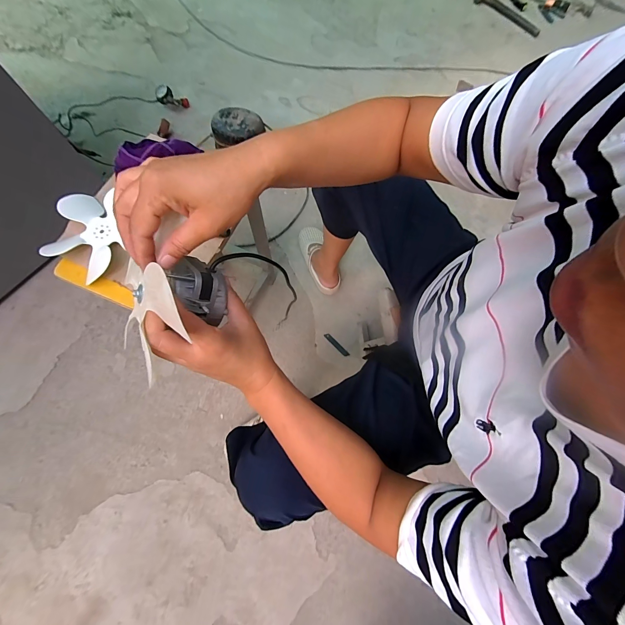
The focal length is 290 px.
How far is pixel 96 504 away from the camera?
0.755 meters

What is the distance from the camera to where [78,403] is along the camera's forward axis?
2.732ft

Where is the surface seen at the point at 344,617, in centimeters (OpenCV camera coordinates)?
(7.7, 72.8, 68.8)

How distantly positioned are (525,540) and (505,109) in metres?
0.298

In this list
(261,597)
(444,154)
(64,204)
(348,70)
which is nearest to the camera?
(444,154)

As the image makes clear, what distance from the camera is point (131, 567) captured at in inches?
28.02

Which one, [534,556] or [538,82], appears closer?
[534,556]

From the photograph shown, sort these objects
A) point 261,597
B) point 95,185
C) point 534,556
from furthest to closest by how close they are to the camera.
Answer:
point 95,185
point 261,597
point 534,556

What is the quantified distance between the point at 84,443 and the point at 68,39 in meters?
1.708

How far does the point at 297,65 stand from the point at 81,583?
1.908 meters

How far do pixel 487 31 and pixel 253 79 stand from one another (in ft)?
3.576

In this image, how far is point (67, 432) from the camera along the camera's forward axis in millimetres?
809

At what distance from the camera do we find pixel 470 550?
0.210 m

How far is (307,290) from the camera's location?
0.939 meters

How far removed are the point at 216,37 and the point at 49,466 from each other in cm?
175.8

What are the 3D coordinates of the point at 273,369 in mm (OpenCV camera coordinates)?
(-45, 64, 328)

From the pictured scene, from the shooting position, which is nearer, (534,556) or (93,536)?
(534,556)

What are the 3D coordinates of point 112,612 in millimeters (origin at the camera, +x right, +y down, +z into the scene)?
(-476, 714, 686)

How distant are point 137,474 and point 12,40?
1907mm

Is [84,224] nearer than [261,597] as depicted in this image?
Yes

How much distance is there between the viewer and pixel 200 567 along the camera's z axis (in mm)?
724

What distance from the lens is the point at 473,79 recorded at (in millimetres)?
1224

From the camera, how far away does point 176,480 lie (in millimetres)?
787
